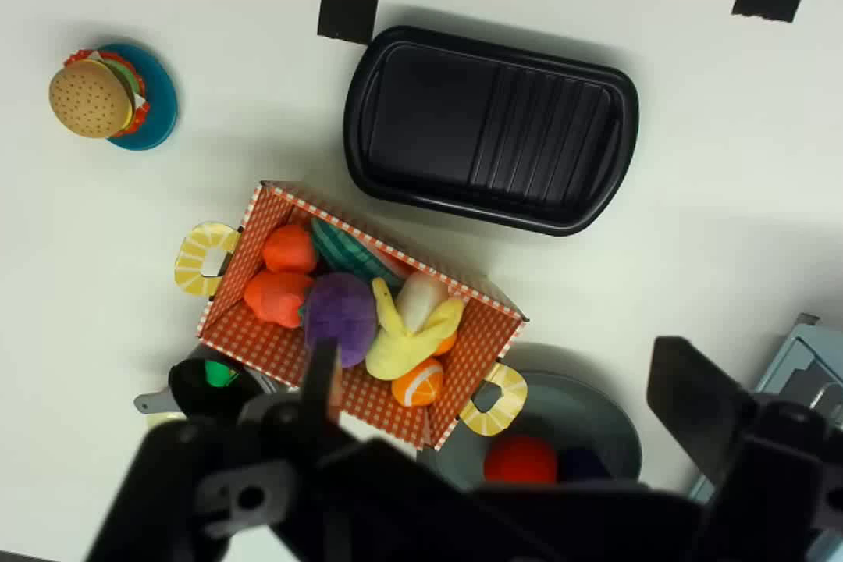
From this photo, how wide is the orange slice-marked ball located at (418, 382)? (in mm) 55 mm
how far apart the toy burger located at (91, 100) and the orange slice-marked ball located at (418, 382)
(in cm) 40 cm
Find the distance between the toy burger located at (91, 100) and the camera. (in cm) 51 cm
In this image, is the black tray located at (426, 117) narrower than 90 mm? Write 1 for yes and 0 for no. 0
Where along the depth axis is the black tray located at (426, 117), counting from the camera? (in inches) 21 in
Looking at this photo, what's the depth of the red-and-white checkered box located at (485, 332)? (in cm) 56 cm
